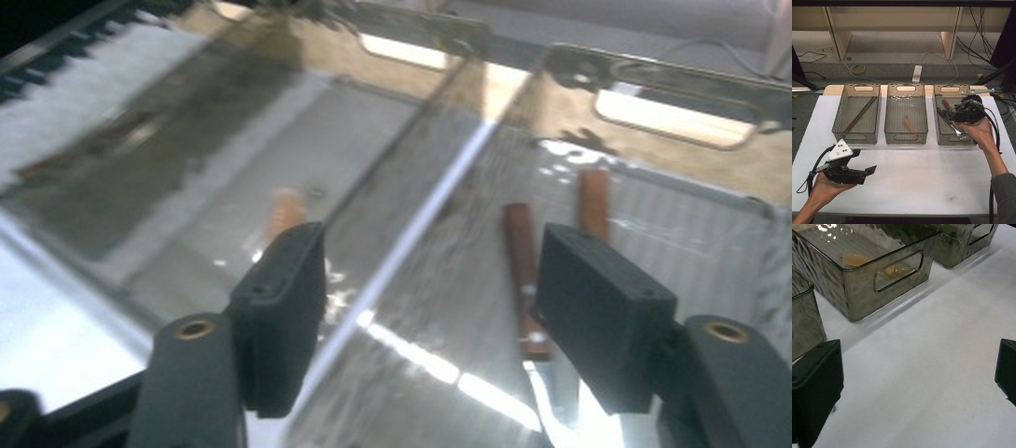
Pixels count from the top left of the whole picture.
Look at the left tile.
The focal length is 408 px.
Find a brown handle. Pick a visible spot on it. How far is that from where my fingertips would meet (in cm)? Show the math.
Where the fingertips would meet: pixel (427, 248), depth ≈ 11.2 cm
Brown handle: pixel (523, 271), depth ≈ 23.7 cm
Ahead = object depth − fingertip depth = 23.7 − 11.2 = 12.5 cm
Right of the fingertips ≈ 6.6 cm
Down from the fingertips ≈ 2.1 cm
Distance = √(ahead² + right² + down²) = √(12.5² + 6.6² + 2.1²) = 14.3 cm
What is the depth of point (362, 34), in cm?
33.2
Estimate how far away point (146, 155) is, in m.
0.256
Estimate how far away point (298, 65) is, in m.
0.353
